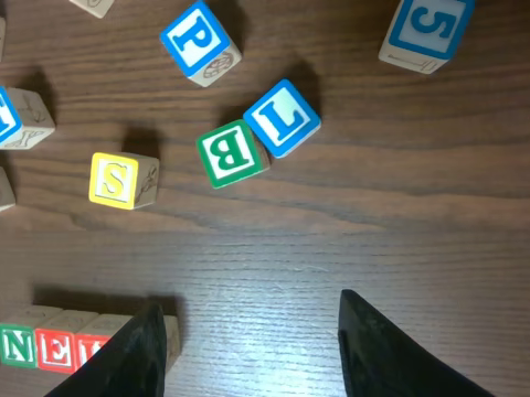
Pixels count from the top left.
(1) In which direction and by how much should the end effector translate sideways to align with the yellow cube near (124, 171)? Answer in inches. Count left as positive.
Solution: 2.7
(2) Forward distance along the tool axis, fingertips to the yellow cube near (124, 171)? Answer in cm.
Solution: 12.3
